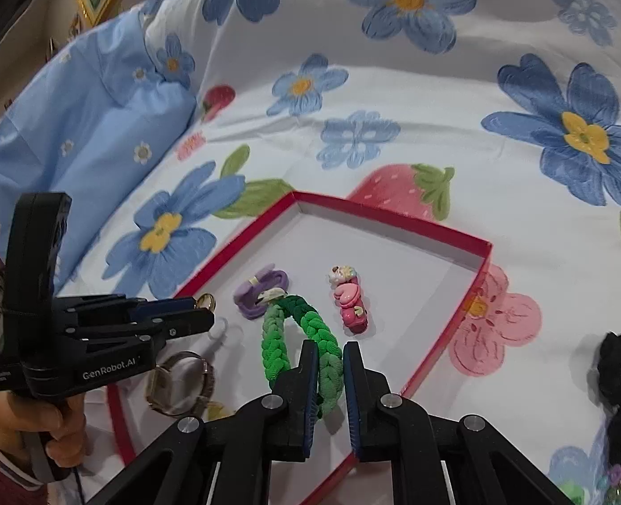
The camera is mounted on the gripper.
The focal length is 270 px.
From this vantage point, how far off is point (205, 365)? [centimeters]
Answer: Approximately 19.3 centimeters
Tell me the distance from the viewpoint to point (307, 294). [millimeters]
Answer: Approximately 217 millimeters
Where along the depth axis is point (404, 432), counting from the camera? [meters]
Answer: Approximately 0.056 meters
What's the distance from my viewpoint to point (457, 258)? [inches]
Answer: Approximately 7.1 inches
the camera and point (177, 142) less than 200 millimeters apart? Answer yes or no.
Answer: No
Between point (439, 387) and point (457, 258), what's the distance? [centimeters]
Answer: Approximately 9.5 centimeters
